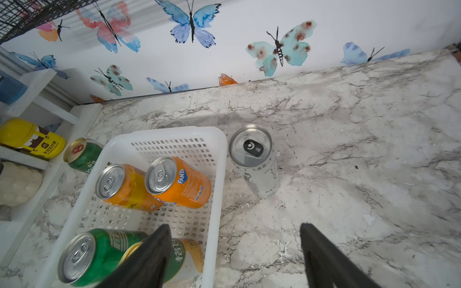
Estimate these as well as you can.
quick one: does the silver can seen at (252, 149) move right or left to get to the dark green can seen at (84, 150)? Format: JSON
Answer: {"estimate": "left"}
In relation to the white basket seen at (199, 144), is the dark green can seen at (84, 150) right or left in the image? Format: JSON
Answer: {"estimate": "left"}
From the camera's viewpoint, is the orange can seen at (178, 185) to the left of the gripper? Format: JSON
Answer: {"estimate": true}
is the silver can seen at (252, 149) closer to the camera than the dark green can seen at (84, 150) or farther? one word please
Format: JSON
Answer: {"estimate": "closer"}
Which way does the silver can seen at (252, 149) need to move relative to the camera to reach the white basket seen at (199, 144), farther or closer? Format: JSON
Answer: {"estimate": "farther"}
